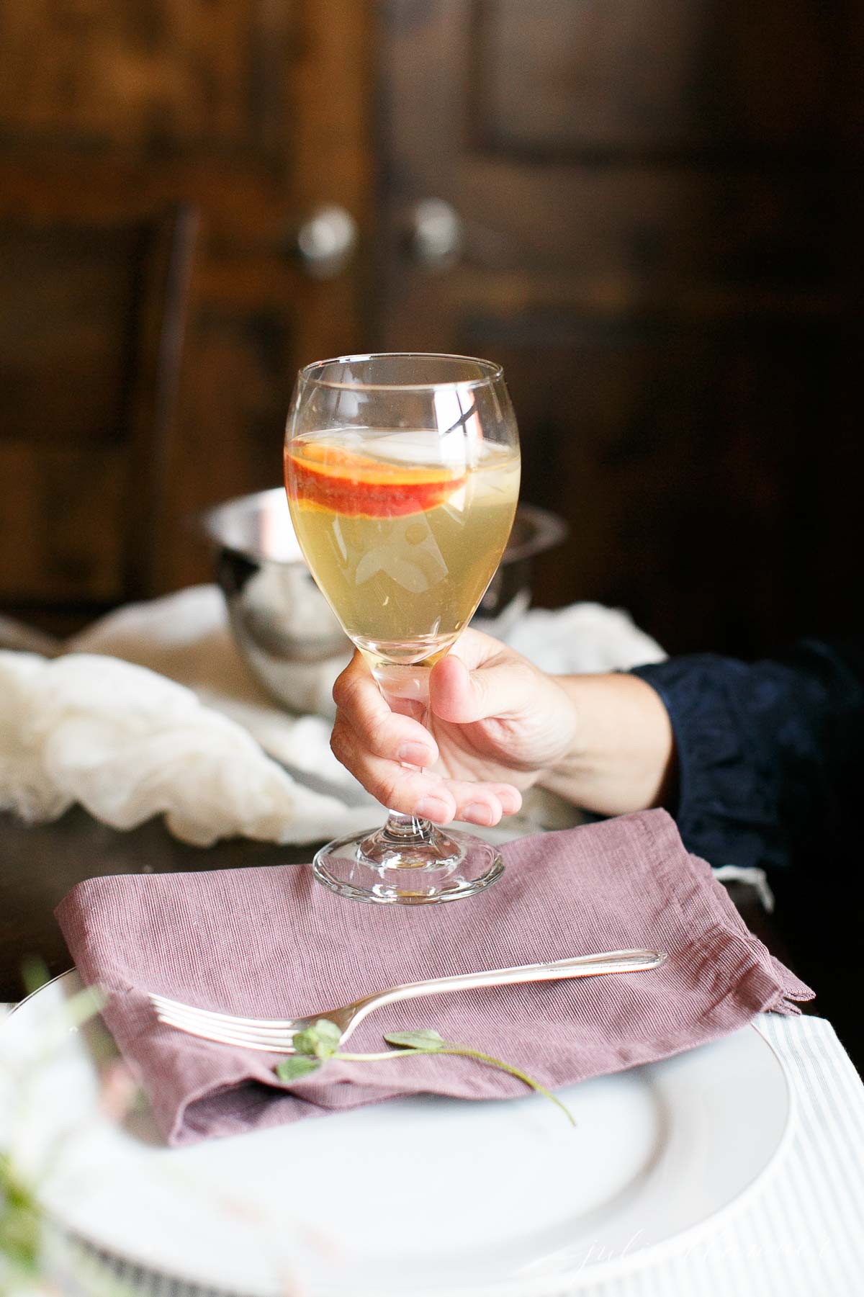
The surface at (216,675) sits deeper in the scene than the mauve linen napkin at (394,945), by 0.386 m.
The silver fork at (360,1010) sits 0.602 m from the camera.
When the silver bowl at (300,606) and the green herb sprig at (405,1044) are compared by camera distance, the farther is the silver bowl.
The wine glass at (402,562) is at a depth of 0.706 m.
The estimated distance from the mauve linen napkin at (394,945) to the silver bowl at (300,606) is 0.336 m.
